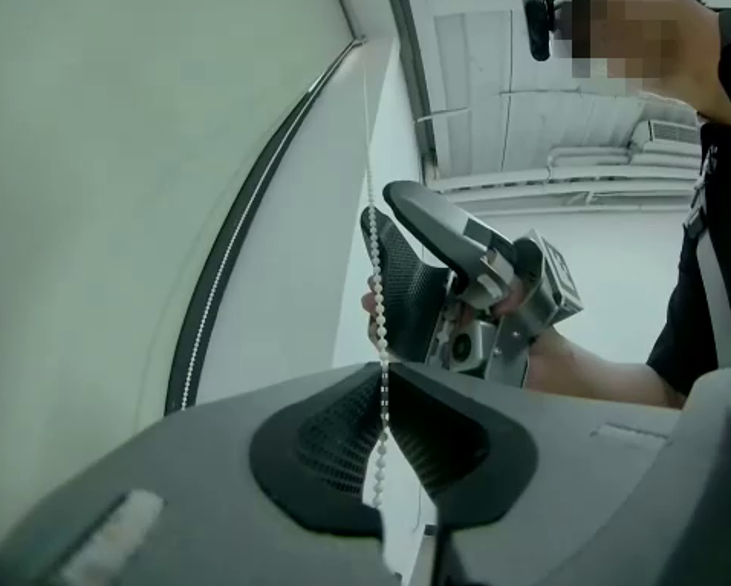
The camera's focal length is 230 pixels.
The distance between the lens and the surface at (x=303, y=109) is 50.4 cm.
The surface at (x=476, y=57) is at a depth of 85.7 cm.
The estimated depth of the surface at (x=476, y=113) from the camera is 122.2 cm.
